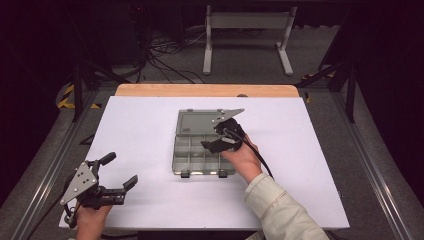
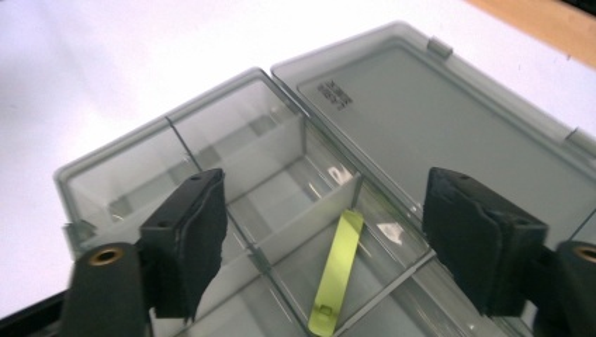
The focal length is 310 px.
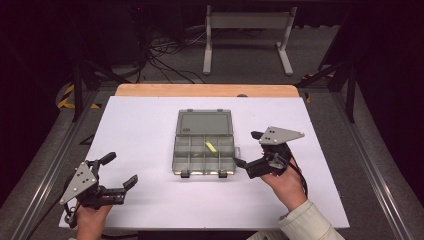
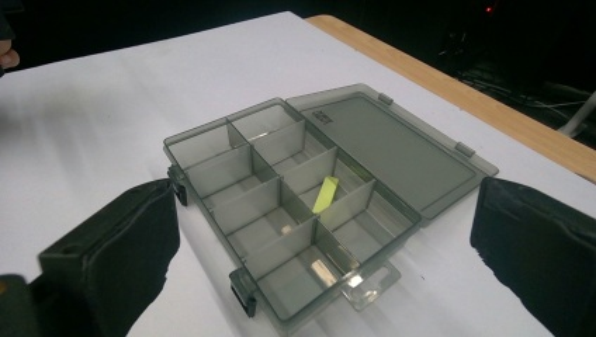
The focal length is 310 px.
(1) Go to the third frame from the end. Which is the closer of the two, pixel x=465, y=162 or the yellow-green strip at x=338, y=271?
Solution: the yellow-green strip at x=338, y=271
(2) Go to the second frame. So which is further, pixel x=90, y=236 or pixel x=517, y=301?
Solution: pixel x=90, y=236
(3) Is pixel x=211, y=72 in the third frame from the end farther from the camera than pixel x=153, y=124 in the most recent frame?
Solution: no
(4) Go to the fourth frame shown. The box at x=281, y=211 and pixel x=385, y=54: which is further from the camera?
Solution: pixel x=385, y=54
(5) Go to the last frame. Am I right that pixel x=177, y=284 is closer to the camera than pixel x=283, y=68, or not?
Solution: yes
